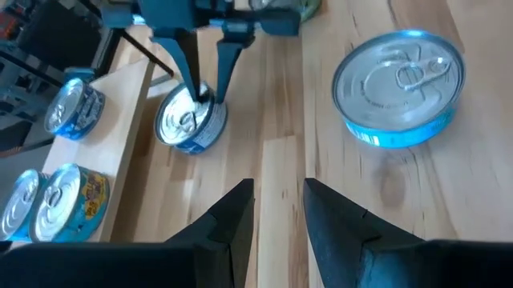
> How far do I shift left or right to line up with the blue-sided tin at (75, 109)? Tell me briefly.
Should be 254 mm left.
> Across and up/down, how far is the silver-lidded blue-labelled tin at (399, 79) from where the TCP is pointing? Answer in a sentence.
91 mm right and 37 mm up should do it.
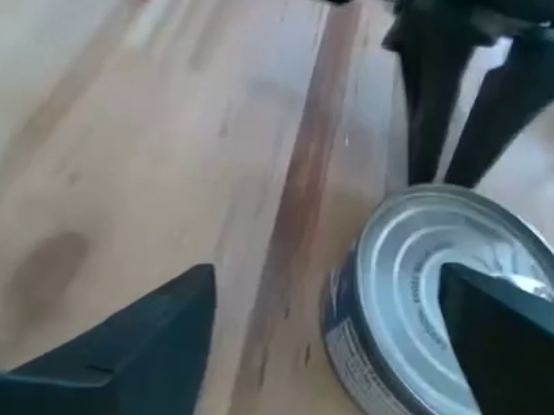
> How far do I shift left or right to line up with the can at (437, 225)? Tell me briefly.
Should be 39 mm right.
